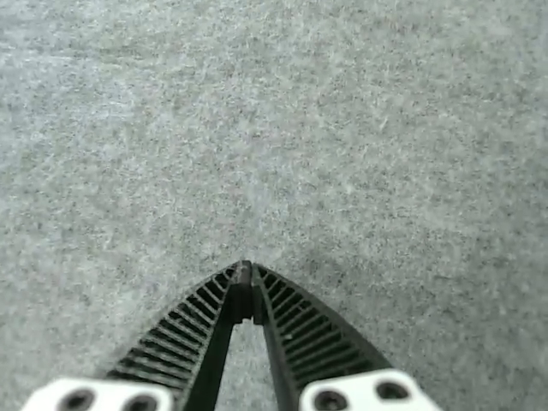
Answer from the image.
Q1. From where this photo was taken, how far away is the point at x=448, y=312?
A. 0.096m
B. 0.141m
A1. B

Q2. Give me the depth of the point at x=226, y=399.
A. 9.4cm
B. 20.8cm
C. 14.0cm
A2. C

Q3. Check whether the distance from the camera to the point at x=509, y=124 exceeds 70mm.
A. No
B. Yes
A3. B

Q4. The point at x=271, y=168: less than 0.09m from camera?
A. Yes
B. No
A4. B

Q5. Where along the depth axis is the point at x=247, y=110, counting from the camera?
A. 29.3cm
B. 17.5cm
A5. B

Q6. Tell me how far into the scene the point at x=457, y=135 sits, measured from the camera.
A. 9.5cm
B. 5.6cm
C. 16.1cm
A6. C

